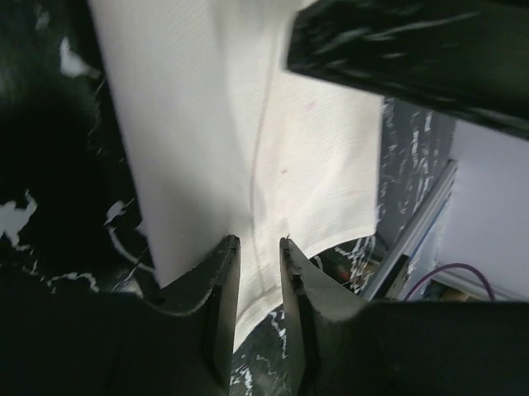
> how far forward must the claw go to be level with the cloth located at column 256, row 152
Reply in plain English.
About 3 cm along the axis.
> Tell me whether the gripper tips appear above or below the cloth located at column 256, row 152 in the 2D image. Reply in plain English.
The gripper tips appear below the cloth located at column 256, row 152 in the 2D image.
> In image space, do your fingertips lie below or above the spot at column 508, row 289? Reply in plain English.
The fingertips appear above the spot at column 508, row 289 in the image.
